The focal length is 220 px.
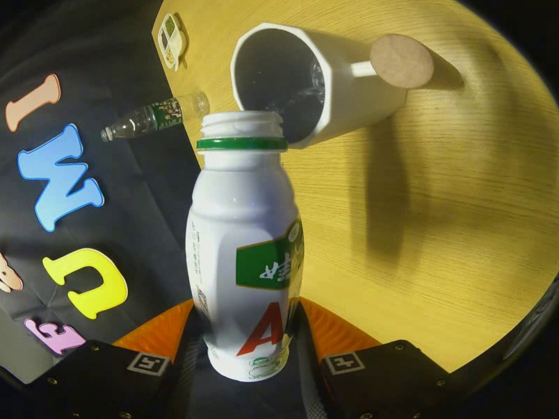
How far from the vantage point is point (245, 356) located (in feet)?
0.333

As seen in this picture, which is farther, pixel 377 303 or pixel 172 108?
pixel 172 108

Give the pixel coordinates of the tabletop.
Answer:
[461,218]

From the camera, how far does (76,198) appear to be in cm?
51.3

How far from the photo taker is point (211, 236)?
83 millimetres

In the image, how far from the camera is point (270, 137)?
3.39 inches

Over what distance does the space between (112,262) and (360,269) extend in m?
0.765

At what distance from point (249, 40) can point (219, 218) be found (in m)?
0.120

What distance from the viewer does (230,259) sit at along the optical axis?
84mm

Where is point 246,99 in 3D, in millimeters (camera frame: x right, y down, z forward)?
(-20, -84, 132)

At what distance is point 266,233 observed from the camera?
3.32 inches

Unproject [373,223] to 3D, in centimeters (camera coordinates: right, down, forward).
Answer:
(10.6, 1.8, 23.4)

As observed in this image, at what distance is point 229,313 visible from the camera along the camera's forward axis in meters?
0.092

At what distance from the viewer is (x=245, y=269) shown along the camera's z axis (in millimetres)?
86

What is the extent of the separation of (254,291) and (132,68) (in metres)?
0.958

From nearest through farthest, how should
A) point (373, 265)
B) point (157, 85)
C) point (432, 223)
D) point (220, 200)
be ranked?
point (220, 200)
point (432, 223)
point (373, 265)
point (157, 85)

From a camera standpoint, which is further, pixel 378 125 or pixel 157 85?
pixel 157 85

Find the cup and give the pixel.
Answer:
(318,85)

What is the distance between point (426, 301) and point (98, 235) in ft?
2.864
